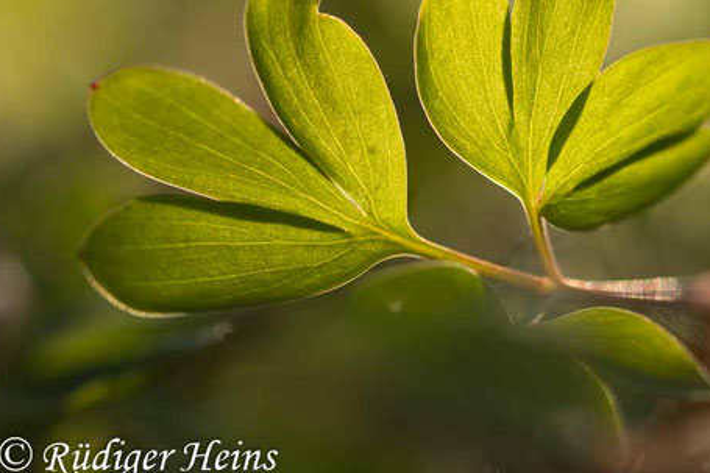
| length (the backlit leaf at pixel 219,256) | 18 millimeters. |
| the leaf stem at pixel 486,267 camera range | 73 millimeters. |
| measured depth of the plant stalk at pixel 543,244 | 75 millimeters. |
